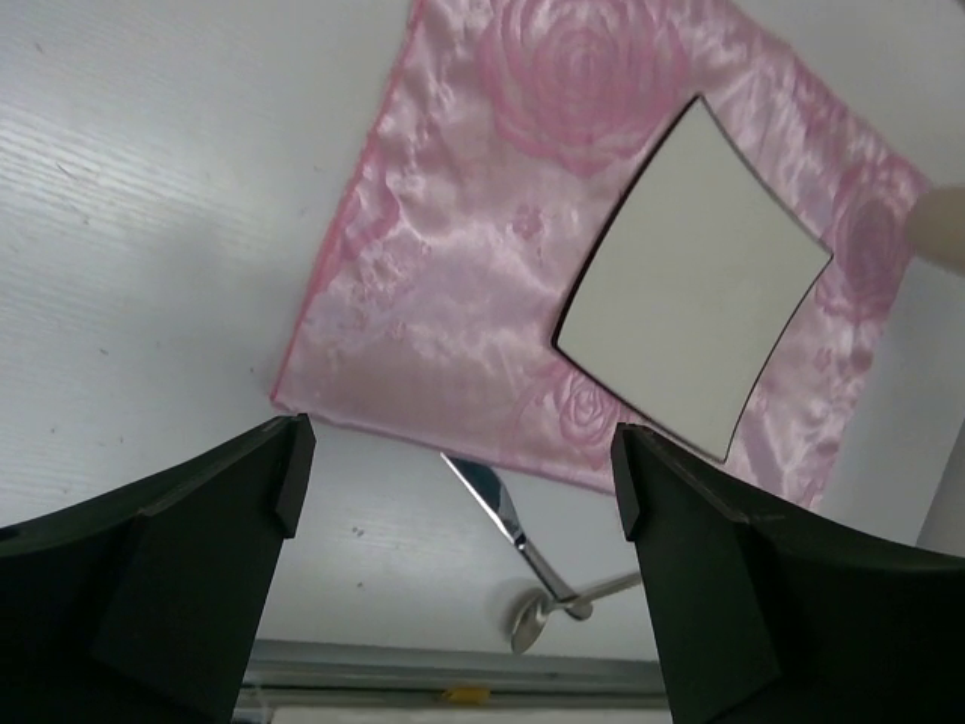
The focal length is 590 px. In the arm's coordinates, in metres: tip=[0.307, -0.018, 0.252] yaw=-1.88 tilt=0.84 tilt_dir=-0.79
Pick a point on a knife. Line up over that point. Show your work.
Knife: at (480, 478)
Spot straight below the gripper: (299, 338)
Offset right in the picture ≈ 0.125 m
Offset up in the picture ≈ -0.110 m
Picture right, in the arm's axes = (cos(yaw), sin(yaw)) = (cos(-1.88), sin(-1.88)) = (-0.304, -0.953)
Picture up, in the arm's axes = (-sin(yaw), cos(yaw)) = (0.953, -0.304)
Move = offset right × picture right + offset up × picture up = 0.125 × (-0.304, -0.953) + (-0.110) × (0.953, -0.304) = (-0.143, -0.086) m
New position = tip + move = (0.307, -0.018) + (-0.143, -0.086) = (0.164, -0.104) m
Length of the move = √((-0.143)² + (-0.086)²) = 0.167 m
Lined up already (within 0.02 m)? 0.167 ≥ 0.02, so no
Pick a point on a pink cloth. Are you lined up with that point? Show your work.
Pink cloth: at (520, 116)
Spot straight below the gripper: (299, 338)
Offset right in the picture ≈ 0.146 m
Offset up in the picture ≈ 0.140 m
Picture right, in the arm's axes = (cos(yaw), sin(yaw)) = (cos(-1.88), sin(-1.88)) = (-0.304, -0.953)
Picture up, in the arm's axes = (-sin(yaw), cos(yaw)) = (0.953, -0.304)
Move = offset right × picture right + offset up × picture up = 0.146 × (-0.304, -0.953) + 0.140 × (0.953, -0.304) = (0.089, -0.182) m
New position = tip + move = (0.307, -0.018) + (0.089, -0.182) = (0.396, -0.200) m
Length of the move = √(0.089² + (-0.182)²) = 0.203 m
Lined up (within 0.02 m)? 0.203 ≥ 0.02, so no
